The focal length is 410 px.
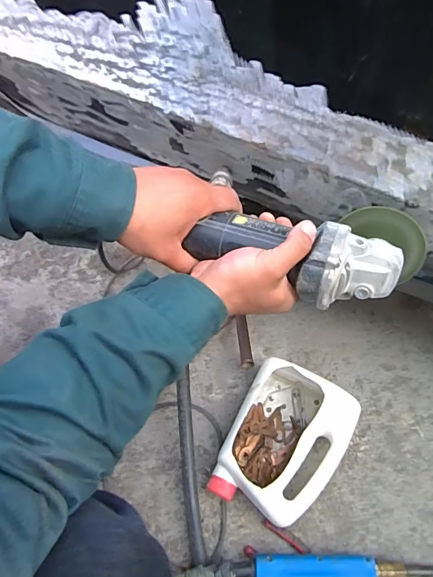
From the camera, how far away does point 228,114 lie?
0.441 metres

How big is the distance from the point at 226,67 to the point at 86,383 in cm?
31.6

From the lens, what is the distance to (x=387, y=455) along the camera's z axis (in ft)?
2.101

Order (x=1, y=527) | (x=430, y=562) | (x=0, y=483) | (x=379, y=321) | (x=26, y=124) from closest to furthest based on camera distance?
(x=1, y=527), (x=0, y=483), (x=26, y=124), (x=430, y=562), (x=379, y=321)

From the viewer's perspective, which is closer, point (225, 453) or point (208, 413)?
point (225, 453)

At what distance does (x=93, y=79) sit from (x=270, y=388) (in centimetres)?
52.4

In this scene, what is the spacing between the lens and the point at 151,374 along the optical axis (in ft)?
1.173

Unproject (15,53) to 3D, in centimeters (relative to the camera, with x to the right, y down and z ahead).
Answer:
(-22.5, -26.7, 53.9)

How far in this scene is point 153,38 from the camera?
43.6 centimetres

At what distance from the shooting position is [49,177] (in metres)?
0.345

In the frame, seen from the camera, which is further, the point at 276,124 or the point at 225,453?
the point at 225,453

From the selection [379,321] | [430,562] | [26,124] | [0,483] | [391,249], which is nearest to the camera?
[0,483]

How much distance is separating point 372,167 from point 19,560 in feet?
1.367

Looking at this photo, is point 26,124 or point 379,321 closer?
point 26,124

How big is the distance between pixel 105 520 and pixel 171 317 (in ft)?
0.549

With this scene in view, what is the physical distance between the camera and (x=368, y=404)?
697 mm

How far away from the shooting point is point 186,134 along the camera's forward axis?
48.8cm

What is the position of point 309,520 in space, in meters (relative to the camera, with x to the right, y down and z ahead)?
(0.148, 0.364, 0.589)

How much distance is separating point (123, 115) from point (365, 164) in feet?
0.967

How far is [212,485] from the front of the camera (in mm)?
579

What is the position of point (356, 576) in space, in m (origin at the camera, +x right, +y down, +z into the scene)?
(0.191, 0.393, 0.500)

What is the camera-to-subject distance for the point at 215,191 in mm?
411

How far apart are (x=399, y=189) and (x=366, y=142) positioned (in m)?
0.055
